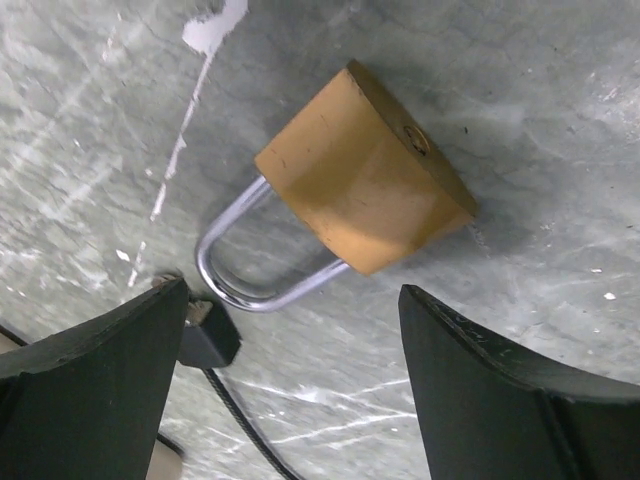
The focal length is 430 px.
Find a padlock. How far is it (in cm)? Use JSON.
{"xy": [358, 180], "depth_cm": 12.5}
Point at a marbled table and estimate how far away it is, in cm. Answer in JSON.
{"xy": [588, 150], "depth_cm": 11.5}
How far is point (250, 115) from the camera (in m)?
0.147
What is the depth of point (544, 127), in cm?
11.6
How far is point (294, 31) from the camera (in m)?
0.126
